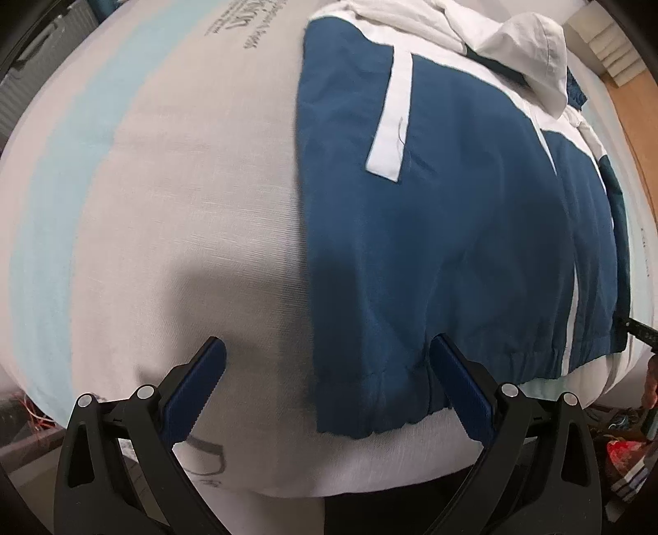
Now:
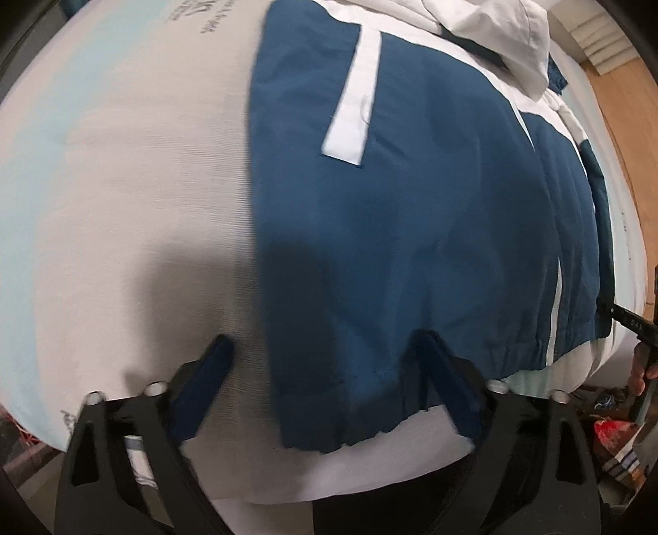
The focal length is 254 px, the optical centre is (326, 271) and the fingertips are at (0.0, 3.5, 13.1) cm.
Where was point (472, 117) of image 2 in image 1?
[496, 136]
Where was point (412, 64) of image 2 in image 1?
[441, 86]
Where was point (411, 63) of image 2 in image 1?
[440, 85]
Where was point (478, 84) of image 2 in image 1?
[502, 105]
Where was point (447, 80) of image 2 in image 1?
[473, 101]
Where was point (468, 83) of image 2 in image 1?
[493, 103]
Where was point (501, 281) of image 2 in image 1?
[521, 291]
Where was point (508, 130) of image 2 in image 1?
[529, 148]
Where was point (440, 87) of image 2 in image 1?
[467, 108]
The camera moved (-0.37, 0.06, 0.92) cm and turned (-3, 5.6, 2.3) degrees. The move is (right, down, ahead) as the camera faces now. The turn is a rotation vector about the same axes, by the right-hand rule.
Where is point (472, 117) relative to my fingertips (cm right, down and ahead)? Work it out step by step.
Same point in image 1: (496, 136)
Lens distortion: too large to triangulate
Estimated depth ~ 14.8 cm
Right of the camera ~ 11.5 cm
Down from the camera ~ -12.1 cm
From the fingertips = (right, down, depth) - fingertips = (11.5, -12.1, 14.8) - (0.0, 3.5, 13.1) = (11.5, -15.6, 1.7) cm
Between the fingers? no
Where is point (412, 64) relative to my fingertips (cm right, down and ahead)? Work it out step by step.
Same point in image 1: (441, 86)
Lens distortion: too large to triangulate
Estimated depth ~ 14.2 cm
Right of the camera ~ 6.8 cm
Down from the camera ~ -16.3 cm
From the fingertips = (right, down, depth) - fingertips = (6.8, -16.3, 14.2) - (0.0, 3.5, 13.1) = (6.8, -19.8, 1.1) cm
Between the fingers? no
